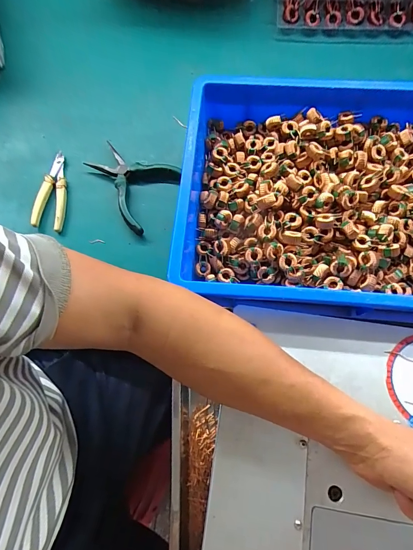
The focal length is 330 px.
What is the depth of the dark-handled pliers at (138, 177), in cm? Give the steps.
Opposite edges: (107, 141), (141, 236)
True size across the line of sight ≈ 14.4 cm
Size in pixels = √((141 − 107)² + (236 − 141)²) = 101 px
Depth = focal length × true size / size in pixels = 330 × 14.4 / 101 = 47.0 cm
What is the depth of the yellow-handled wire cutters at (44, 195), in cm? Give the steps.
Opposite edges: (57, 153), (38, 226)
True size across the line of sight ≈ 10.7 cm
Size in pixels = √((57 − 38)² + (226 − 153)²) = 75 px
Depth = focal length × true size / size in pixels = 330 × 10.7 / 75 = 47.1 cm
